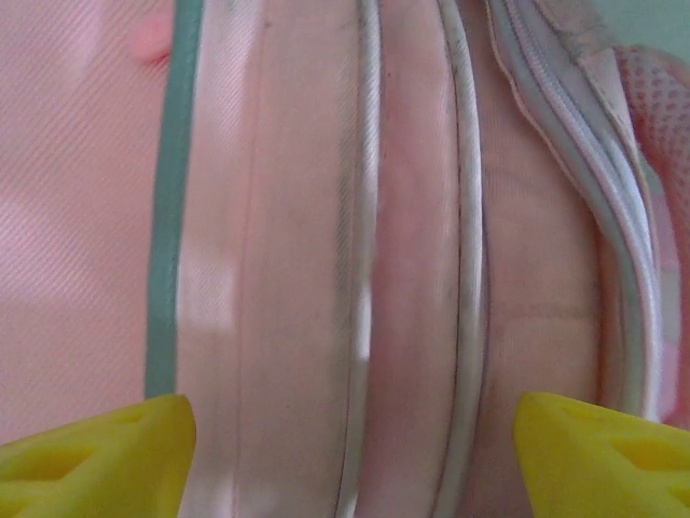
[INFO] camera depth of pixel x=330, y=65 (cm): 10.7
[INFO] pixel x=280, y=457 observed depth (cm): 10.6
[INFO] pixel x=343, y=51 depth from viewpoint (cm): 10.6
[INFO] depth of pixel x=54, y=276 (cm): 11.7
